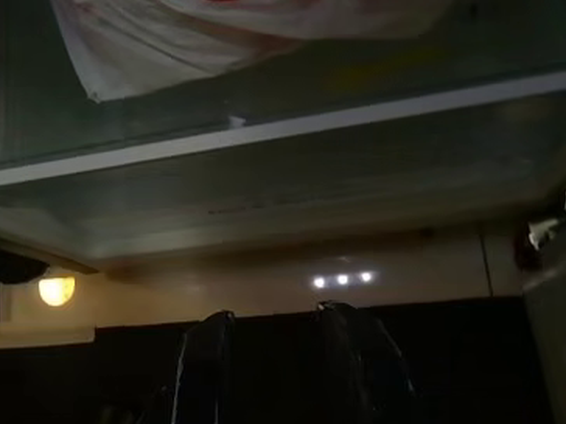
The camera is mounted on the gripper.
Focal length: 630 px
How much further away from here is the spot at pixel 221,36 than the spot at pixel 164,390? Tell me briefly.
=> by 8 inches
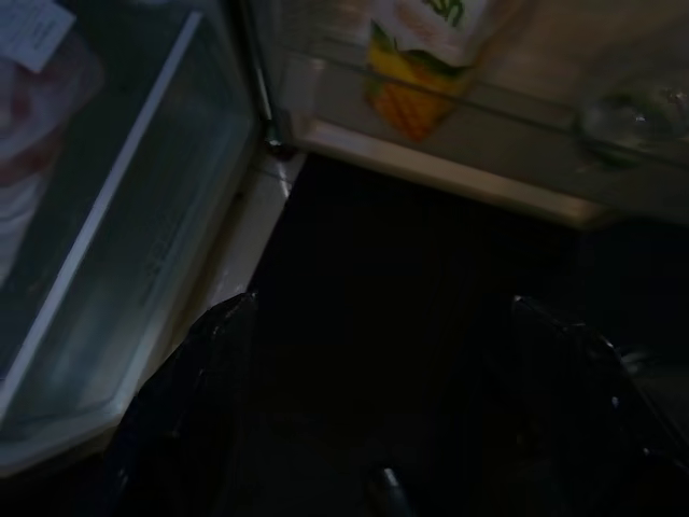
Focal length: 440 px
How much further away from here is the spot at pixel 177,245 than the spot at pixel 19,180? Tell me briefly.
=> by 7 inches
